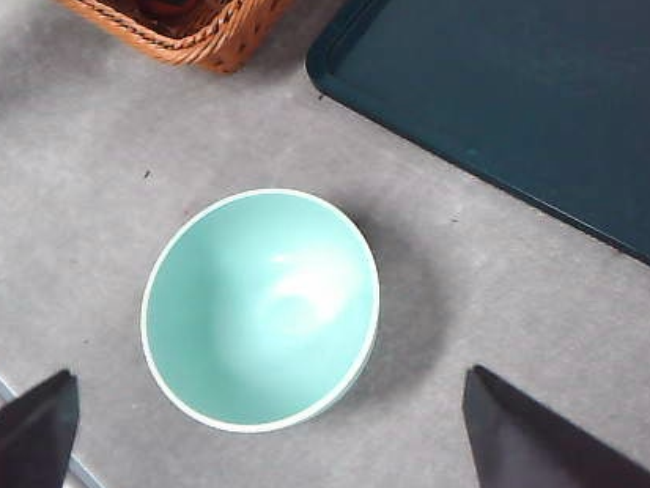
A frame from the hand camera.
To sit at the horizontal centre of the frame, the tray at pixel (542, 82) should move left.
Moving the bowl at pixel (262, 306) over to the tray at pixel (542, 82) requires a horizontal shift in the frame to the right.
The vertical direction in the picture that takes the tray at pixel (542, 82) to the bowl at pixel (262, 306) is down.
